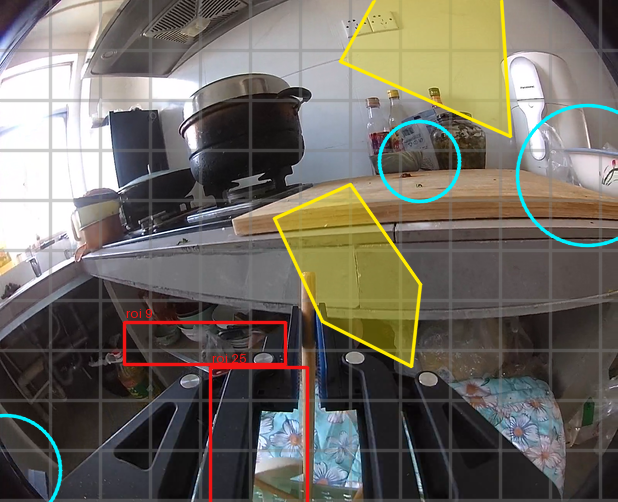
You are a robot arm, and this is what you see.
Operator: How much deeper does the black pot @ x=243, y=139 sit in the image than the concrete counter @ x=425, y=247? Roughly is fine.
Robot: The black pot @ x=243, y=139 sits 240 millimeters further back.
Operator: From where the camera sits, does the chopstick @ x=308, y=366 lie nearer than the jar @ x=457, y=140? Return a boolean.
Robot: True
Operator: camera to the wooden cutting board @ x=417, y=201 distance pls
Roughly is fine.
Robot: Around 162 millimeters.
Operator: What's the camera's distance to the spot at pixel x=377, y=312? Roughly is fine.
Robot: Approximately 194 millimeters.
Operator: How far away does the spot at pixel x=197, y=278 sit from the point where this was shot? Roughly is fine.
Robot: The depth is 283 millimeters.
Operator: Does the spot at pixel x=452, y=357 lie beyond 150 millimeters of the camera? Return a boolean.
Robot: True
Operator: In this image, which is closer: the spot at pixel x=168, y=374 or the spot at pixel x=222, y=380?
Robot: Should be the spot at pixel x=222, y=380.
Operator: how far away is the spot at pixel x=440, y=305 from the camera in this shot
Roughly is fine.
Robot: The camera is 167 millimeters from the spot at pixel x=440, y=305.
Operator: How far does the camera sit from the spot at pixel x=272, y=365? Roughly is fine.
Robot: That's 72 millimeters.
